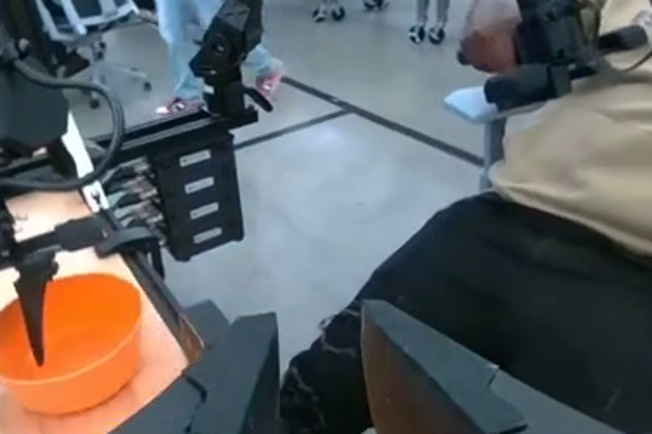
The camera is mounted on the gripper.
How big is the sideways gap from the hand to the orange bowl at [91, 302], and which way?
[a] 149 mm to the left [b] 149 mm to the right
a
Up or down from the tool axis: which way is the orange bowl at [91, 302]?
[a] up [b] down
b
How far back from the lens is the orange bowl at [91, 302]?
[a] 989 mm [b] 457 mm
b
